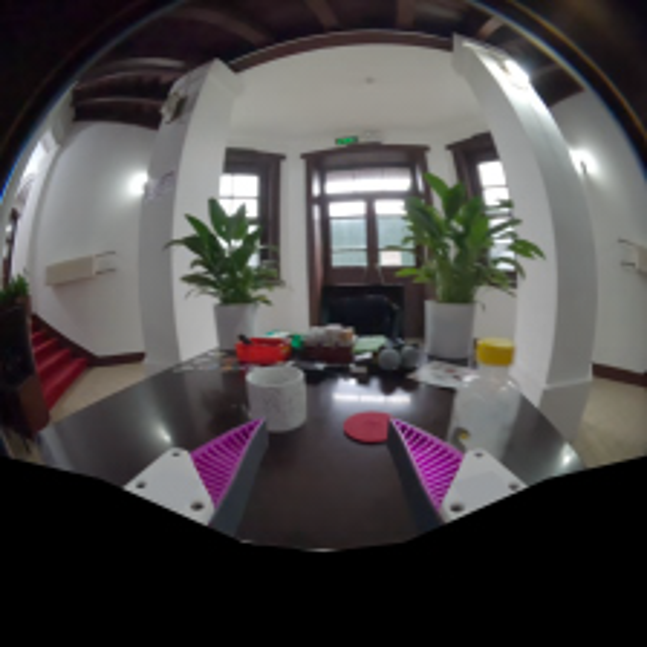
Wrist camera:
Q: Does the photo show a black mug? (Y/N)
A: N.
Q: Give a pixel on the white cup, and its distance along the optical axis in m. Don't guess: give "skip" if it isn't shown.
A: [278, 397], 0.35 m
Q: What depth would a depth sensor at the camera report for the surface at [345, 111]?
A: Approx. 2.37 m.
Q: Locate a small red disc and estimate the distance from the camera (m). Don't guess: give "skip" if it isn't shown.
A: [368, 428], 0.35 m
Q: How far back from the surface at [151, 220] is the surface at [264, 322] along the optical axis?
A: Approx. 2.49 m.
